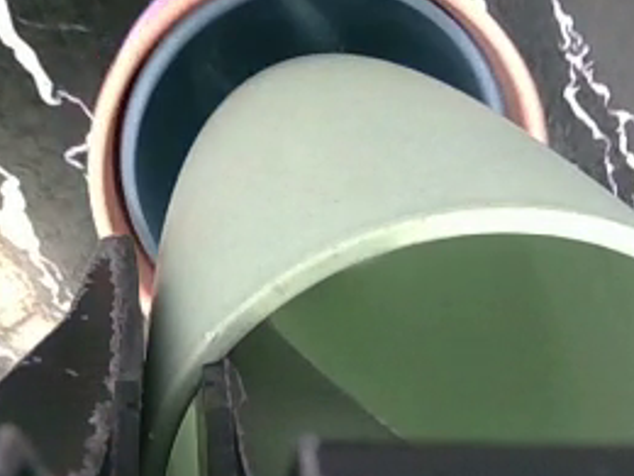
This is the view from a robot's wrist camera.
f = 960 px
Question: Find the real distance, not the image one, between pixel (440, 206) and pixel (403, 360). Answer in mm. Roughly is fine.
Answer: 78 millimeters.

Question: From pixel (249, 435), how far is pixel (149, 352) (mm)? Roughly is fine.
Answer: 41 millimeters.

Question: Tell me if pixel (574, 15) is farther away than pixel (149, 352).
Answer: Yes.

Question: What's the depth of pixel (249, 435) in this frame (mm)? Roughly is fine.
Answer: 82 millimeters.

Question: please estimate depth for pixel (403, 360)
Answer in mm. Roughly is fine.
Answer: 180 millimeters.

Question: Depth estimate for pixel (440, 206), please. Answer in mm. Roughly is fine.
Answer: 107 millimeters.

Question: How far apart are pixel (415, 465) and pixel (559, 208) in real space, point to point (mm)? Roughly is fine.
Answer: 73 millimeters.

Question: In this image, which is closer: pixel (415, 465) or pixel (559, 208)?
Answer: Pixel (415, 465).

